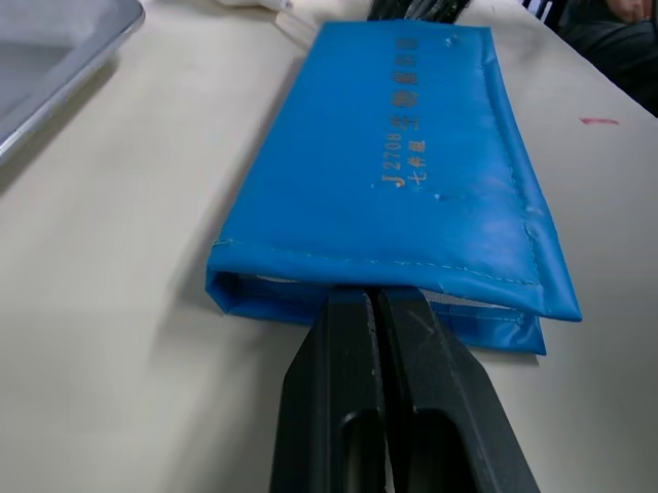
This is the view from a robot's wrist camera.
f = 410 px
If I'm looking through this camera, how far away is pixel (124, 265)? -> Its depth is about 11.4 cm.
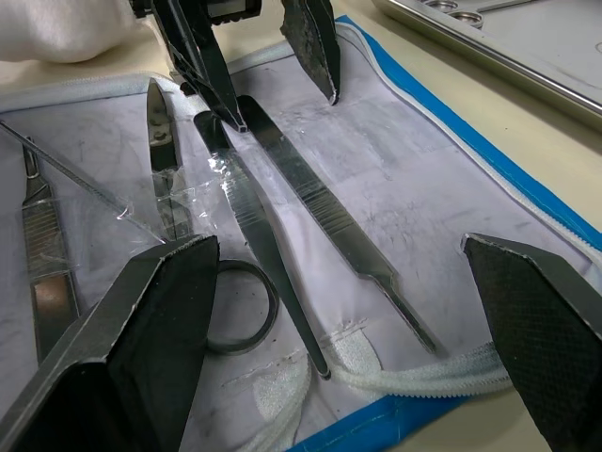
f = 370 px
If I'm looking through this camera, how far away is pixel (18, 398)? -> Its depth is about 5.3 cm.
